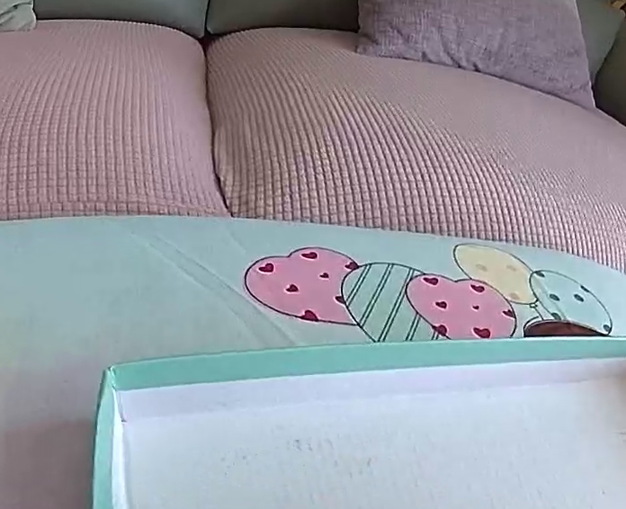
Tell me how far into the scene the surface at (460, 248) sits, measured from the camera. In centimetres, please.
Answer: 34.1 centimetres
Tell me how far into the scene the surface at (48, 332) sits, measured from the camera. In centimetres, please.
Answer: 21.9 centimetres
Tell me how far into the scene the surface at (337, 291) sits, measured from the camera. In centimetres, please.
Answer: 27.5 centimetres
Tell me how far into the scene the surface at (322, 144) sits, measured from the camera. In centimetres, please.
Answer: 44.2 centimetres
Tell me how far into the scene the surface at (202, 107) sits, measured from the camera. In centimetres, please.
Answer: 54.8 centimetres
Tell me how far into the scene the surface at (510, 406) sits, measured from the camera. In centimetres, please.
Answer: 22.9 centimetres
